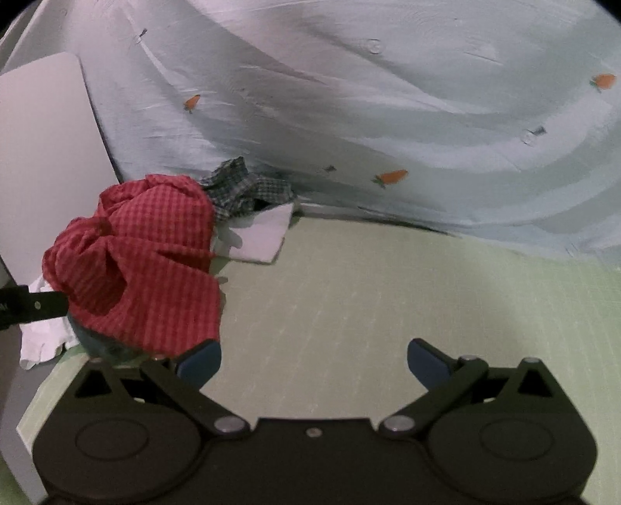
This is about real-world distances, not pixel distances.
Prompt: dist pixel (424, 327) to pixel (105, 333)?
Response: About 43.4 cm

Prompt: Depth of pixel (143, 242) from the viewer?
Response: About 39.2 cm

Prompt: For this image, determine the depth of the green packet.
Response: No green packet in this image

